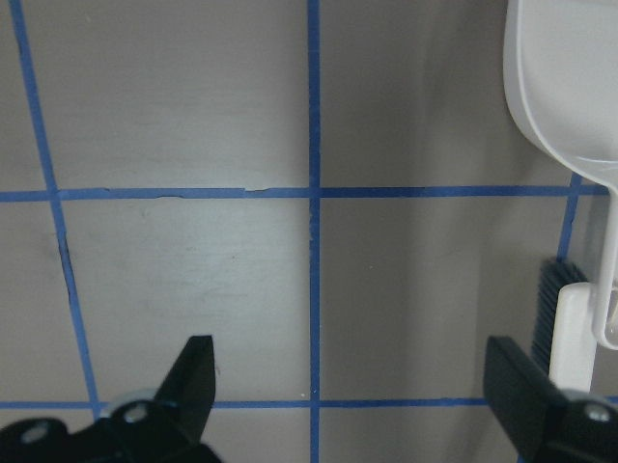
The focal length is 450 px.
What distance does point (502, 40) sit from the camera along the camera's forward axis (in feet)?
1.24

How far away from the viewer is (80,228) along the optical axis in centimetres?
41.6

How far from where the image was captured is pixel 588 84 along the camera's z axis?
38.6cm

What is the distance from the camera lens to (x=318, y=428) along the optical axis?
476 millimetres

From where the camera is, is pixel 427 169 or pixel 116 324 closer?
pixel 427 169

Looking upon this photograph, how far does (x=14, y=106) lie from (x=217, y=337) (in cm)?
27.7

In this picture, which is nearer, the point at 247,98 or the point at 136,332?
the point at 247,98

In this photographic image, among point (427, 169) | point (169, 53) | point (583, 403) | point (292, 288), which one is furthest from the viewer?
point (292, 288)

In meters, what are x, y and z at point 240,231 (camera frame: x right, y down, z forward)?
(-0.068, 0.000, 0.419)

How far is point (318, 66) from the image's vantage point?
0.38m

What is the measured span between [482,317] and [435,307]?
1.90 inches

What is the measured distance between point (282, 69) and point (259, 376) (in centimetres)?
29.9

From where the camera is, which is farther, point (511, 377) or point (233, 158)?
point (233, 158)

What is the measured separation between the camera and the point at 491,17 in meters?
0.37

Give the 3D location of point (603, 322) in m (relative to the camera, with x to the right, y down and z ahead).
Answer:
(0.246, 0.078, 0.377)

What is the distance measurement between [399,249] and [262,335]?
0.526 feet

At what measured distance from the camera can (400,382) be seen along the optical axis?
0.46 metres

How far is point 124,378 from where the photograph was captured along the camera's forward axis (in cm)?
45.8

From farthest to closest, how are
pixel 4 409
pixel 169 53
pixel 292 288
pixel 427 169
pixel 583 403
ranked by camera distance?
1. pixel 4 409
2. pixel 292 288
3. pixel 427 169
4. pixel 169 53
5. pixel 583 403

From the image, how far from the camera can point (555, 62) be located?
0.38m

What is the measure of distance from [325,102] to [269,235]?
0.13 m

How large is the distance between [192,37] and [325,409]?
1.249ft

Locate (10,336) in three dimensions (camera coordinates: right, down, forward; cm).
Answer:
(-30.3, 10.6, 44.4)
